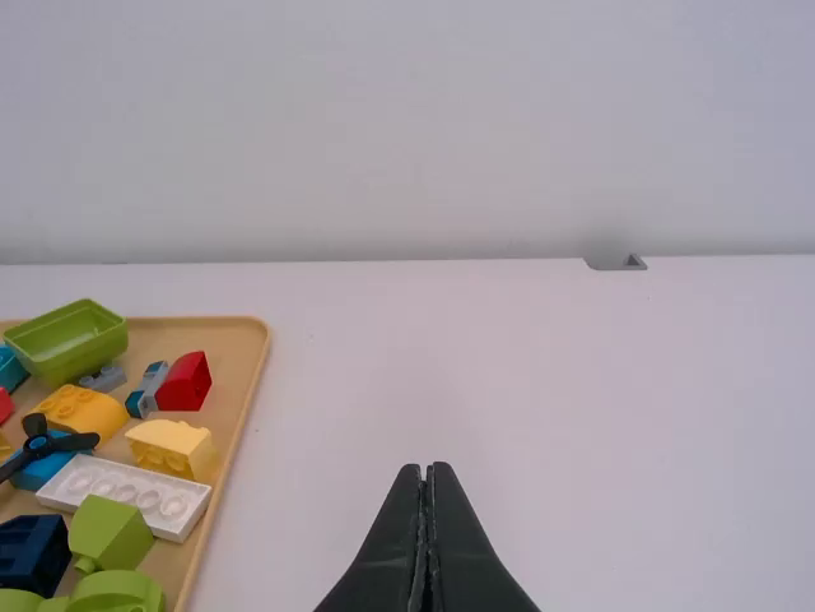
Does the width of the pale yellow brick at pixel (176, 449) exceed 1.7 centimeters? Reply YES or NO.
YES
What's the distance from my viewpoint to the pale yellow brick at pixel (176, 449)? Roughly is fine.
About 29 centimeters from the camera.
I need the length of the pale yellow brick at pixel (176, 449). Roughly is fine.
Around 5 centimeters, longest side.
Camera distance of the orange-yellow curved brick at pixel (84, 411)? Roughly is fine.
Depth: 33 centimeters.
